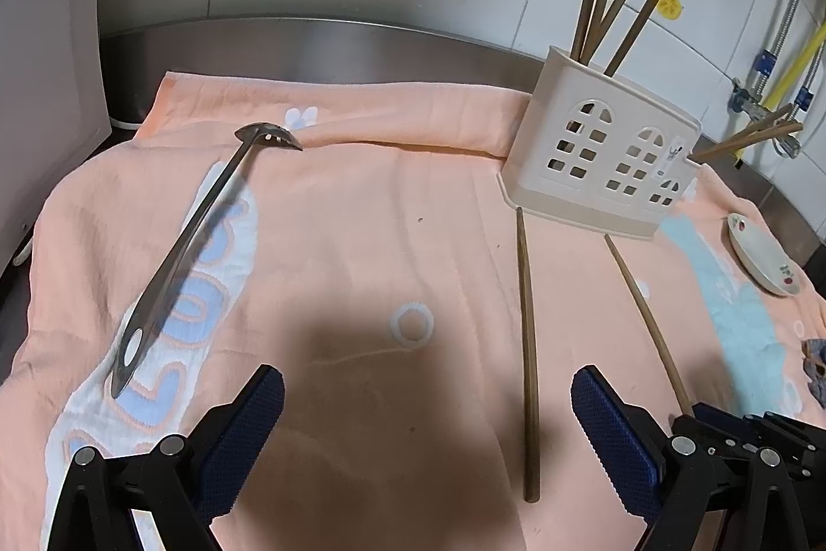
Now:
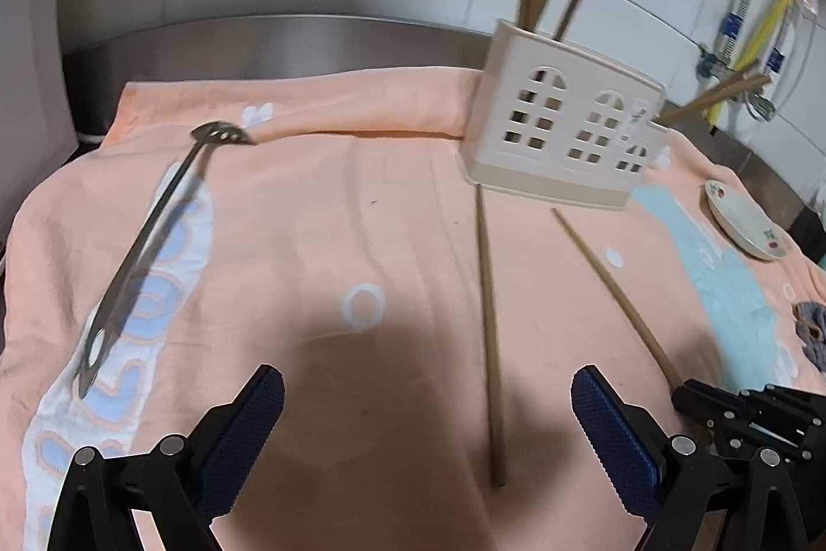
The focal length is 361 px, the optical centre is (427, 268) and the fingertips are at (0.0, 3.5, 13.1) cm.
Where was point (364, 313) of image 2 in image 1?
[412, 332]
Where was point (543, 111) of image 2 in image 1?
[588, 142]
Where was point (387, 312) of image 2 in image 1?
[435, 333]
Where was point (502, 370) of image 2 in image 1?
[539, 393]
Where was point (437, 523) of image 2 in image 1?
[474, 535]
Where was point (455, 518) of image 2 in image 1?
[491, 530]
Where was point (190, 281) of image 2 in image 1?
[235, 287]
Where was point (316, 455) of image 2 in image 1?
[364, 470]
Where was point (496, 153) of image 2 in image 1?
[539, 179]
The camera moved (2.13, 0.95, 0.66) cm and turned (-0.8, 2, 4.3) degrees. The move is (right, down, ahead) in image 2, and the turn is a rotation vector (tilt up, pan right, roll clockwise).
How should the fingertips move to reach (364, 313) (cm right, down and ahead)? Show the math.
In image 1: (412, 332)
Lens distortion: small
With the camera's turn undone = (412, 332) rotated by (0.8, -2, -4.3) degrees = (404, 328)
Disparity in x = 404 - 364 = 40 px
Pixels from centre = 404 - 427 = -23 px
Depth = (focal length × move right - pixels from centre × move ahead) / disparity = (361 × 2.13 - (-23) × 0.66) / 40 = (768.93 - (-15.18)) / 40 = 784.11 / 40 = 19.6 cm
Right of the camera = (x - centre x) × depth / focal length = (364 - 427) × 19.6 / 361 = -3.4 cm
Down from the camera = (y - centre y) × depth / focal length = (313 - 268) × 19.6 / 361 = 2.4 cm
From the fingertips = (right, down, depth) - fingertips = (-3.4, 2.4, 19.6) - (0.0, 3.5, 13.1) = (-3.4, -1.1, 6.5) cm
Would the fingertips close on that exact spot? no
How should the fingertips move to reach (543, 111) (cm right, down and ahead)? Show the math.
In image 1: (588, 142)
Lens distortion: too large to triangulate
Depth ≈ 25.7 cm
Right of the camera ≈ 9.3 cm
Down from the camera ≈ -12.5 cm
From the fingertips = (right, down, depth) - fingertips = (9.3, -12.5, 25.7) - (0.0, 3.5, 13.1) = (9.3, -16.0, 12.6) cm
Would the fingertips close on that exact spot? no
